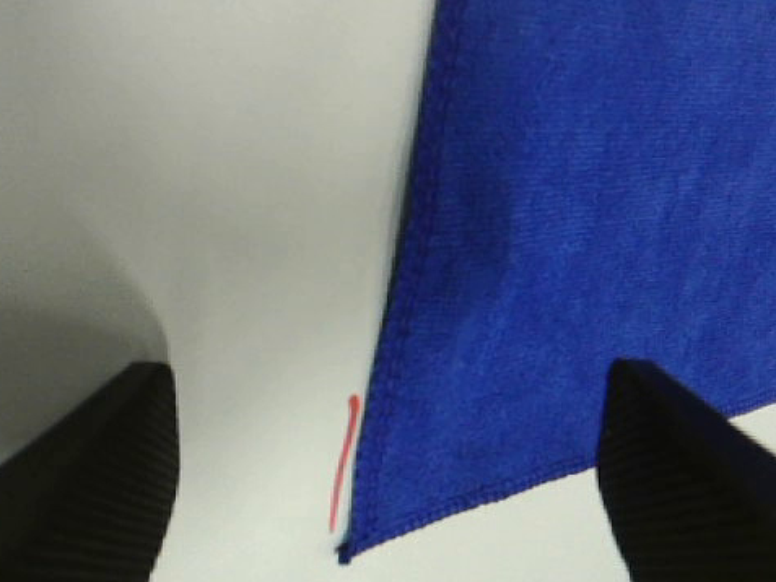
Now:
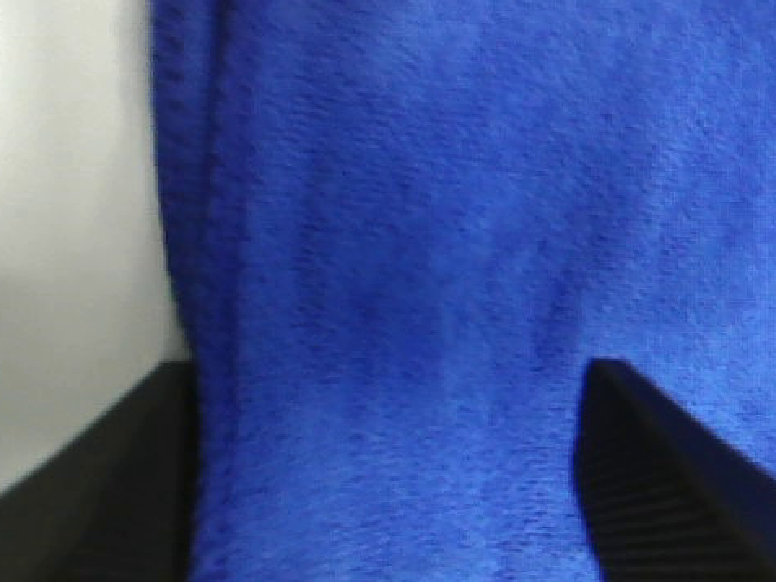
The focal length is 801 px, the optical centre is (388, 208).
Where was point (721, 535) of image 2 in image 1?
on the gripper
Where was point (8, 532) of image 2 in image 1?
on the gripper
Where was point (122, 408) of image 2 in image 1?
on the gripper
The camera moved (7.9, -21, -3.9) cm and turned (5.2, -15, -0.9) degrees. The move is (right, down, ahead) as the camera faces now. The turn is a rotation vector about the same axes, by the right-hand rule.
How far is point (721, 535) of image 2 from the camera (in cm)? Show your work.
In image 1: it moves with the camera, so can't triangulate
Depth by eye ≈ 7.6 cm
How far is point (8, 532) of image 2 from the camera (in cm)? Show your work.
In image 1: it moves with the camera, so can't triangulate
Depth by eye ≈ 7.4 cm
